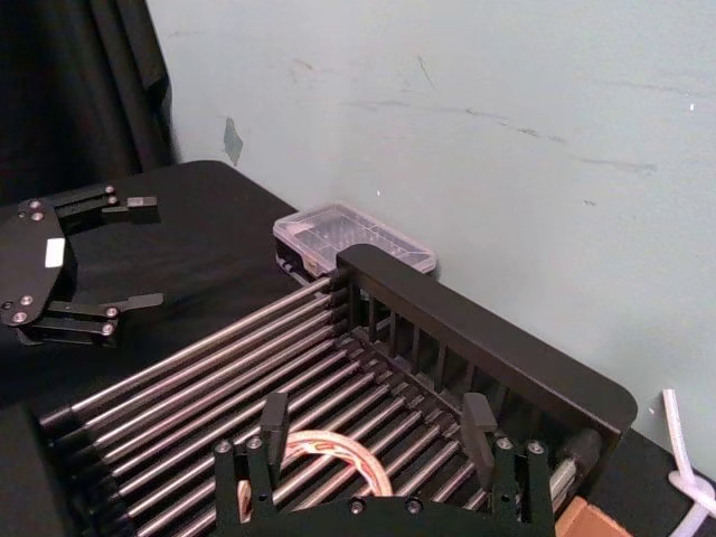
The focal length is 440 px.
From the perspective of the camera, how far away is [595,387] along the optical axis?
0.226m

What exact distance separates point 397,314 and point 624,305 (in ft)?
0.494

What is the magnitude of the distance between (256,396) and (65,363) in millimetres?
179

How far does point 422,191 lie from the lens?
395mm

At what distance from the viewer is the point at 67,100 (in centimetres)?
80.3

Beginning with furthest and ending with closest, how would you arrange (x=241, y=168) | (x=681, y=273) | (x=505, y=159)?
(x=241, y=168) > (x=505, y=159) > (x=681, y=273)

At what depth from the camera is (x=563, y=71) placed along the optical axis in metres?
0.262

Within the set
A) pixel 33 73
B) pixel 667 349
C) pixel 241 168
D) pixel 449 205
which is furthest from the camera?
pixel 33 73

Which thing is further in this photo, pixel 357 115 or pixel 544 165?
pixel 357 115

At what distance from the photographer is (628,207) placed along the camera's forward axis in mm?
262

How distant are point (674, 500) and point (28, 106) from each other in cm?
102.8

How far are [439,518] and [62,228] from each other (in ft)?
0.874

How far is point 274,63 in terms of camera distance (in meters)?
0.509

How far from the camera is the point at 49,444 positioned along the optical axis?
0.741 feet

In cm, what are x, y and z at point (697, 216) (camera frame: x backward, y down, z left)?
(-23.7, -3.2, -18.3)

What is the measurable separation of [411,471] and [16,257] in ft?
0.872

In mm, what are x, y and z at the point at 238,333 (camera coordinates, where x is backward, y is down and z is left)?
(-299, 40, 83)

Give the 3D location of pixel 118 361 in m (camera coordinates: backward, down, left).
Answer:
(-0.368, 0.073, 0.204)

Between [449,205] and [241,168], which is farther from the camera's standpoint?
[241,168]

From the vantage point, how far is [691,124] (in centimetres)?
22.3

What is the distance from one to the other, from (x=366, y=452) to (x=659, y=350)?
19.9 centimetres

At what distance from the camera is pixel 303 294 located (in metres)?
0.315

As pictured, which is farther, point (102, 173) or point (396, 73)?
point (102, 173)
